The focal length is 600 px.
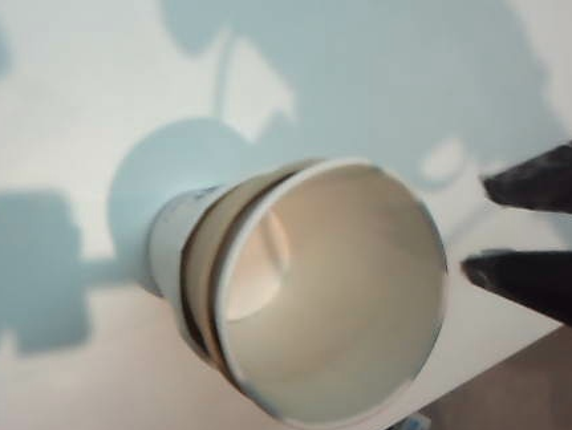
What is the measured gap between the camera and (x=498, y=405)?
138.6 centimetres

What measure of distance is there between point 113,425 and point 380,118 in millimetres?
196

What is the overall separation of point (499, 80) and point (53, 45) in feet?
0.772

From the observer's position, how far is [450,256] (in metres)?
0.341

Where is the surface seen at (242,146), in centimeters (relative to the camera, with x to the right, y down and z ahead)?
(-2.0, -3.2, 27.9)

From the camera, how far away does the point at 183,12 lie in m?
0.263

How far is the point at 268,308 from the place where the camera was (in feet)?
0.789

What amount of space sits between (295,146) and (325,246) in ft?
0.268

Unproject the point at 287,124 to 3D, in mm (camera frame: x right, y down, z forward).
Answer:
(1, -43, 289)

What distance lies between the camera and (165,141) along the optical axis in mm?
263

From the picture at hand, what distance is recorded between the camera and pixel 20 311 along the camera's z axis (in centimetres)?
24.0

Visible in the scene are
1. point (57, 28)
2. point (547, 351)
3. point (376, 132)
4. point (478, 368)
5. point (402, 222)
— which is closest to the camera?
point (402, 222)

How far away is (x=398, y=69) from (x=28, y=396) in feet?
0.765

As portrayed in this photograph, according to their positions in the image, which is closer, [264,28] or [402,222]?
[402,222]

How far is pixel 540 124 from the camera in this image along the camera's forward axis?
362mm

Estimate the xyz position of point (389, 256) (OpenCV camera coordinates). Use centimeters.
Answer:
(3.4, 1.4, 19.9)

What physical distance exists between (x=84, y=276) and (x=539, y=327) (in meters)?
0.273

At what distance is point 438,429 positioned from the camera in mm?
1314

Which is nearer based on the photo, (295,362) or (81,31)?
(295,362)

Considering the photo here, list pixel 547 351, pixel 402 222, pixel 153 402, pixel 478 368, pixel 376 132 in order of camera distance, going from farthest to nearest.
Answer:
pixel 547 351
pixel 478 368
pixel 376 132
pixel 153 402
pixel 402 222

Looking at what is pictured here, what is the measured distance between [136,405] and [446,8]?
0.252 meters

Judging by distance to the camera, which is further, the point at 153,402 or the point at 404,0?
the point at 404,0

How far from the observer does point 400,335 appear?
18.8cm
